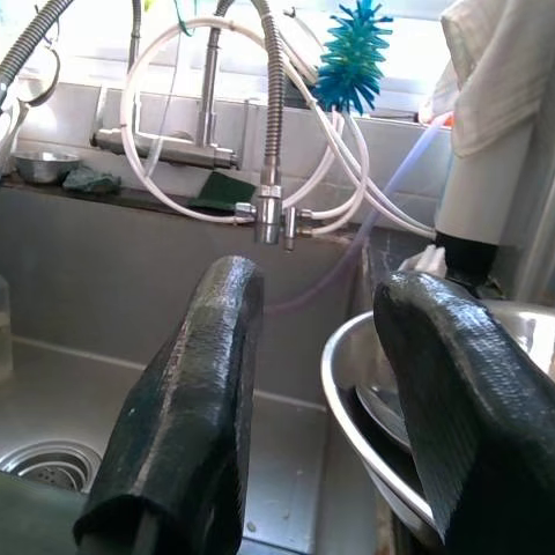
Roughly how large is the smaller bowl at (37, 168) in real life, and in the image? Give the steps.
Actual size ≈ 7.4 cm
Edges: (16, 168), (74, 168)
Size in pixels = 74 - 16 = 58 px
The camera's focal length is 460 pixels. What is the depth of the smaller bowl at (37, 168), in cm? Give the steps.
Depth = focal length * actual size / size in pixels = 460 * 7.4 / 58 = 58.7 cm
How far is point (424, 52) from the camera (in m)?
0.566
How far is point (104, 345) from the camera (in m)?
0.625
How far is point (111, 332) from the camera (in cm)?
61.7
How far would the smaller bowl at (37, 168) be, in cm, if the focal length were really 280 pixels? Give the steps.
Depth = focal length * actual size / size in pixels = 280 * 7.4 / 58 = 35.7 cm
